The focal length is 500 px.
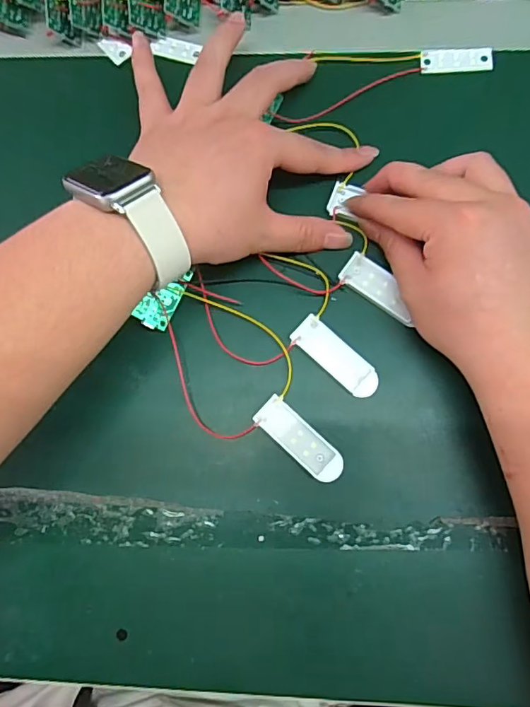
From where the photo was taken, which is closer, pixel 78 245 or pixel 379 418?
pixel 78 245

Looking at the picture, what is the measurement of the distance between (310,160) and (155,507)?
22.3 centimetres

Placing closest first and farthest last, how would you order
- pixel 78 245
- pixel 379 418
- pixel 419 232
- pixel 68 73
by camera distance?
pixel 78 245
pixel 419 232
pixel 379 418
pixel 68 73

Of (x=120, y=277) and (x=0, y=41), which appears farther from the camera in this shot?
(x=0, y=41)

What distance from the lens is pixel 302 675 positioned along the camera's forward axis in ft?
0.90

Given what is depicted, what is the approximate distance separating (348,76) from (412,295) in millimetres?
169

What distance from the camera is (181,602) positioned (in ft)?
0.93

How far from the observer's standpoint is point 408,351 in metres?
0.30

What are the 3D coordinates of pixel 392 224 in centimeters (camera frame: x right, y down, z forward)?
(7.1, -7.2, 28.2)

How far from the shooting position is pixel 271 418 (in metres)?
0.30

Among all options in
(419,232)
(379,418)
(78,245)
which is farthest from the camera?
(379,418)

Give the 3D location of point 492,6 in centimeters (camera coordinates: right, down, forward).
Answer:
(15.7, -24.0, 34.9)

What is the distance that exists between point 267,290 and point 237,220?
0.185 ft

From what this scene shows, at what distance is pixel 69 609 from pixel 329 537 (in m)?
0.15

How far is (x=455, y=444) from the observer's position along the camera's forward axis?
0.29 metres

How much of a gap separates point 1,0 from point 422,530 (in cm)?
44.4

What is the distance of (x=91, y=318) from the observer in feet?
0.77

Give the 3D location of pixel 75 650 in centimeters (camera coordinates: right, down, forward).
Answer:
(-10.6, 16.7, 28.4)

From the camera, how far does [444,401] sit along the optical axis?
29.6 cm

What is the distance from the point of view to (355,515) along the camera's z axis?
0.939ft

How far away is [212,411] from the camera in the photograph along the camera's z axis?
301 mm

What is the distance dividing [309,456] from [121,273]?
146 mm

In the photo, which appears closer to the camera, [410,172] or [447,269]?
[447,269]
